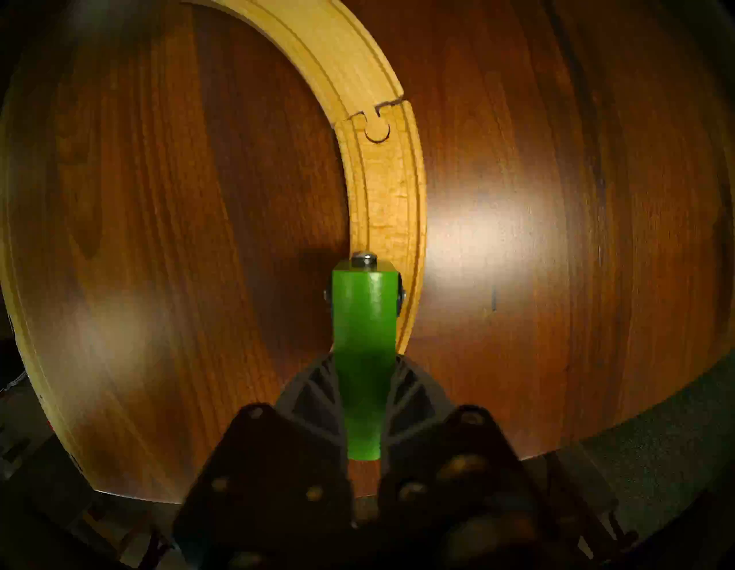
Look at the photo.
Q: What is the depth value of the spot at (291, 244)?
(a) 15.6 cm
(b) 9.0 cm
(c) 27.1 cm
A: a
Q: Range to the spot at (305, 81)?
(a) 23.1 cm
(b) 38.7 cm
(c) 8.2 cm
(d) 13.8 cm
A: d
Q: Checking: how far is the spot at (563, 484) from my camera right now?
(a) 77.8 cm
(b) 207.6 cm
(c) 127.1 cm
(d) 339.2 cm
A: a
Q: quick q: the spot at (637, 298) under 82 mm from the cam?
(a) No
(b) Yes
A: a
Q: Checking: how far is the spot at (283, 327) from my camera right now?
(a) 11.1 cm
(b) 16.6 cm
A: b
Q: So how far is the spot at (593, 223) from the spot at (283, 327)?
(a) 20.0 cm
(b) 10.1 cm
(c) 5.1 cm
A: a
